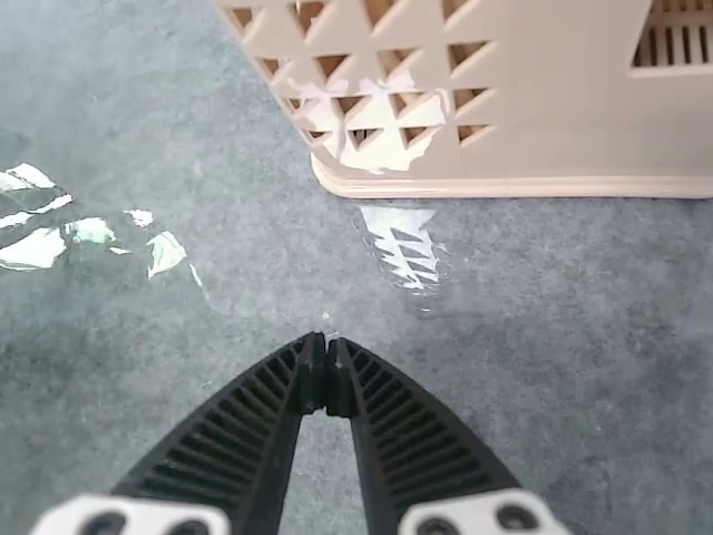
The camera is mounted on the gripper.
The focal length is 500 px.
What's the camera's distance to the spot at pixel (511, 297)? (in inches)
About 6.4 in from the camera.
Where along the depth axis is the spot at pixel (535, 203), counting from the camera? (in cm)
About 17.0 cm.
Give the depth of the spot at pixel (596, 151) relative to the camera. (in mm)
It's roughly 145 mm from the lens.
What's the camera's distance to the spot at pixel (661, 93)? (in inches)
About 4.6 in.
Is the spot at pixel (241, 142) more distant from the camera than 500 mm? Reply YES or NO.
NO
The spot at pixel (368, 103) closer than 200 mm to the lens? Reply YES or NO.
YES
